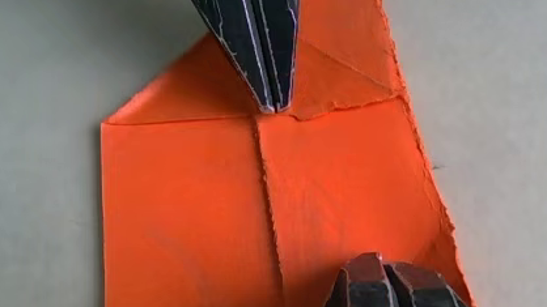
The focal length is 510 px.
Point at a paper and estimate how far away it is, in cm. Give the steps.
Pixel: (238, 209)
Opposite edges: (105, 246), (421, 148)
Span in the image = √((421 − 105)² + (246 − 148)²) = 331 px
True span ≈ 7.3 cm
Distance = focal length × true span ÷ span in the image = 510 × 7.3 ÷ 331 = 11.2 cm
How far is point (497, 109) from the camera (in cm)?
12.7
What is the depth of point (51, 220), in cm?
10.9
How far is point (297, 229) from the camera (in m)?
0.11
